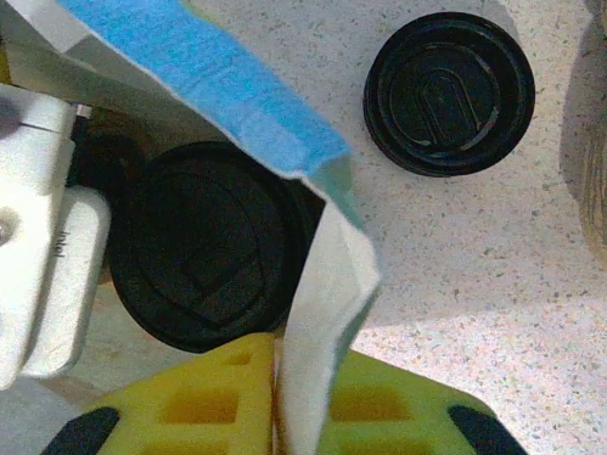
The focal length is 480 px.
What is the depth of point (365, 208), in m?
0.304
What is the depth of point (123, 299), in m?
0.198
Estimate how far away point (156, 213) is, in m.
0.195
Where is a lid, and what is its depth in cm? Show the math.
Position in the image: (450, 90)
Edge pixels: (364, 94), (534, 94)
Size in pixels = 534 − 364 = 170 px
True size ≈ 9.1 cm
Depth = focal length × true size ÷ size in pixels = 480 × 9.1 ÷ 170 = 25.7 cm
